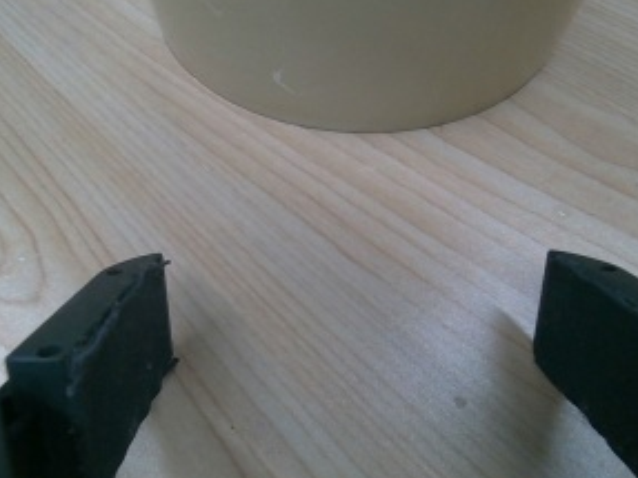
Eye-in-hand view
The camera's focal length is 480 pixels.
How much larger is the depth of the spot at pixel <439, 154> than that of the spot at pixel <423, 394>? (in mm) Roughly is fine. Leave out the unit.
31
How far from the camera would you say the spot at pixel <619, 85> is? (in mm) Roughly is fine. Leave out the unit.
142
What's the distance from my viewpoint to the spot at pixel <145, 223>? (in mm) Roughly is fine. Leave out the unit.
117
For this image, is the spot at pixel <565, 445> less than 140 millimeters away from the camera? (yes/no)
yes
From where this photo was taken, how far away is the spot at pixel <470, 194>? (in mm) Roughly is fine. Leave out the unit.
123
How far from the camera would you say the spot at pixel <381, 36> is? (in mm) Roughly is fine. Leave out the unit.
105
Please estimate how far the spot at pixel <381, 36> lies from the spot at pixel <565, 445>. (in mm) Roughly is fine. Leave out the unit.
91
